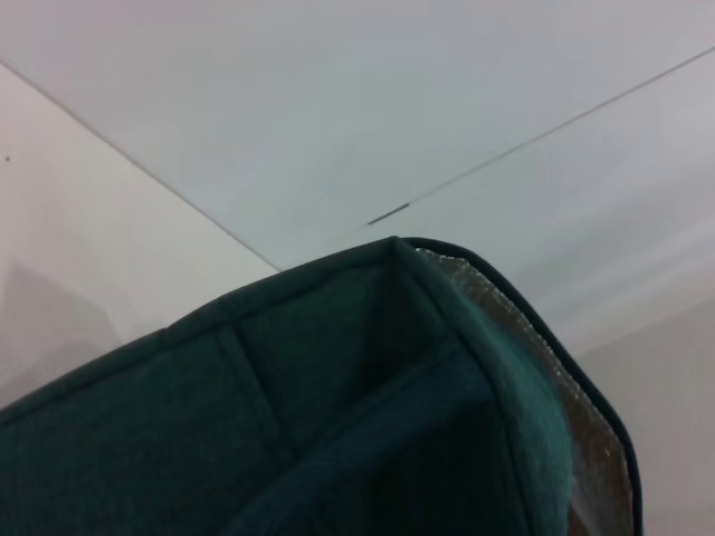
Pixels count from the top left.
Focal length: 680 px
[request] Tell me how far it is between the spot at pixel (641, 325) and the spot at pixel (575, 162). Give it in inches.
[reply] ~34.4 inches
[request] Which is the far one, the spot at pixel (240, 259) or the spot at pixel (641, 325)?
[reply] the spot at pixel (641, 325)
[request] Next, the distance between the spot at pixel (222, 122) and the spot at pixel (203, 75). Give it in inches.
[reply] ~1.8 inches
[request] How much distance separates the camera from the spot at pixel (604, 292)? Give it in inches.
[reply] ~43.1 inches
